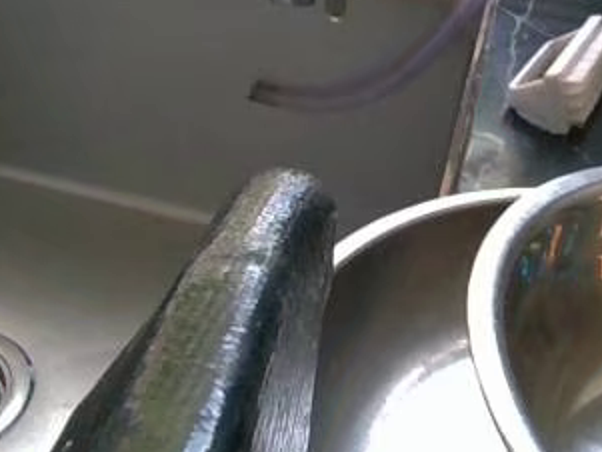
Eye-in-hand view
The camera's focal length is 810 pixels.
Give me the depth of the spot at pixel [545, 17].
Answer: It's roughly 41.4cm from the lens.
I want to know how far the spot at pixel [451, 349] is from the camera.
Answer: Around 19.0cm.
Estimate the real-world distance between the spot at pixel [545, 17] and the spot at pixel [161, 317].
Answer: I get 39.2cm.
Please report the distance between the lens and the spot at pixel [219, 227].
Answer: It's roughly 8.4cm from the lens.
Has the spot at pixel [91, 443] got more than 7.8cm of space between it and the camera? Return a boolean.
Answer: False
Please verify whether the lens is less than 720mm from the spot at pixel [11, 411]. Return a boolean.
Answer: True
